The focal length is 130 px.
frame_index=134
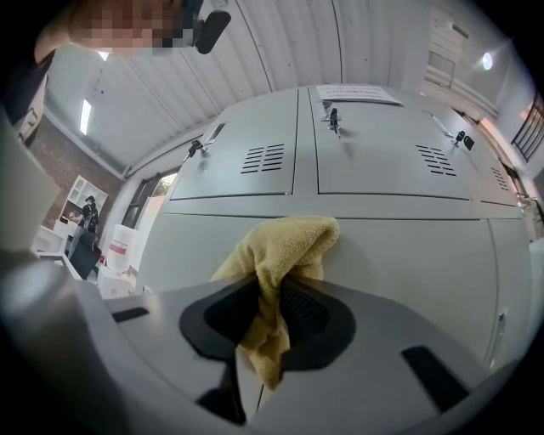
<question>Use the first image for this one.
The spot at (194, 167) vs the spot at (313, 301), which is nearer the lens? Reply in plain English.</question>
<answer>That would be the spot at (313, 301).</answer>
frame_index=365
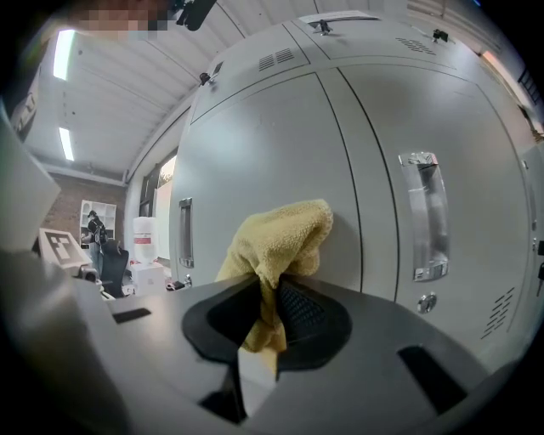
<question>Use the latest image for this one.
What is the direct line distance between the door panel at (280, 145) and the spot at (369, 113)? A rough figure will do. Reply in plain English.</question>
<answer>About 4 inches.</answer>
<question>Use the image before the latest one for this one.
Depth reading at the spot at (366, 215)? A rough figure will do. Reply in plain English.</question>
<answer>Its depth is about 5 inches.</answer>
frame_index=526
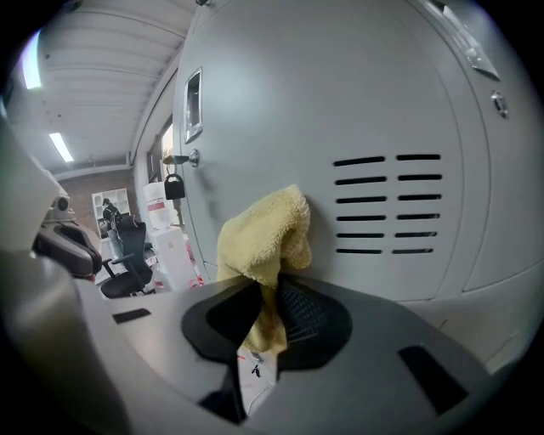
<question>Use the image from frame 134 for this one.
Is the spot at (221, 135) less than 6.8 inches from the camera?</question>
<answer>No.</answer>
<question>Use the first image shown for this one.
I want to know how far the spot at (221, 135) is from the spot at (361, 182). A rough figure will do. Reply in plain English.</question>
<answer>Close to 13 inches.</answer>
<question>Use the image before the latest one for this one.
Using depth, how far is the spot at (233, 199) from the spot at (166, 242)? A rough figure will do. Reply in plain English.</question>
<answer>Best guess: 91 inches.</answer>
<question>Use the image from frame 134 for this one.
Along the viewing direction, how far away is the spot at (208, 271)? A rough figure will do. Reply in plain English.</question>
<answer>Its depth is about 5 inches.</answer>
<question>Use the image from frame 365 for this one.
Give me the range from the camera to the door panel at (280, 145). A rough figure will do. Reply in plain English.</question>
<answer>Estimated at 5 inches.</answer>
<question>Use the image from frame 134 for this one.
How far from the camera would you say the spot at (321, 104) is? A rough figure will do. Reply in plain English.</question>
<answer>The camera is 9 inches from the spot at (321, 104).</answer>
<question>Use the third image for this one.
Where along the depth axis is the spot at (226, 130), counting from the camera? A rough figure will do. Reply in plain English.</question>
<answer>4 inches, roughly.</answer>
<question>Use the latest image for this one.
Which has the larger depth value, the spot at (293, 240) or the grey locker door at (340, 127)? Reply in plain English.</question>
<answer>I think the spot at (293, 240).</answer>
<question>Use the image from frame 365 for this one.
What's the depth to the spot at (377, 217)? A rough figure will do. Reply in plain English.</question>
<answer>It's roughly 3 inches from the lens.</answer>
